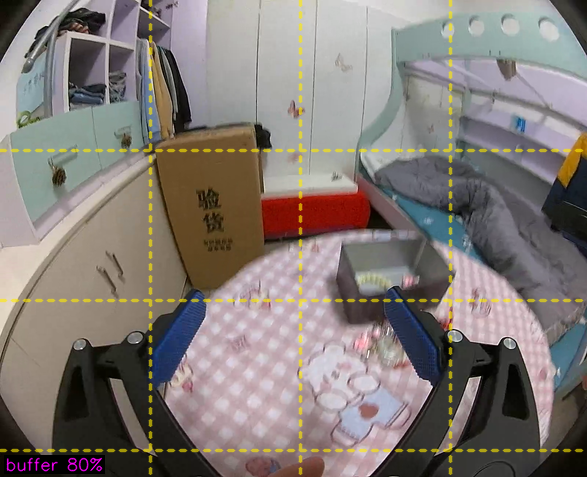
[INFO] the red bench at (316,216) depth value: 1467 mm
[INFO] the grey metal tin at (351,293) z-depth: 248 mm
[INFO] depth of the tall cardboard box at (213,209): 956 mm
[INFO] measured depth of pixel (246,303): 291 mm
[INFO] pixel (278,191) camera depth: 1398 mm
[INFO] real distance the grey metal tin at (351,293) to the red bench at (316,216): 1230 mm
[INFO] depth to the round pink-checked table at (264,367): 211 mm
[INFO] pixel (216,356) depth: 216 mm
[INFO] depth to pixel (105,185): 566 mm
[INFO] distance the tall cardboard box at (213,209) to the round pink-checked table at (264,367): 846 mm
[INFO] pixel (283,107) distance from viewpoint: 1402 mm
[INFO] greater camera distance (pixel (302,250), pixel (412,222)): Pixel (412,222)
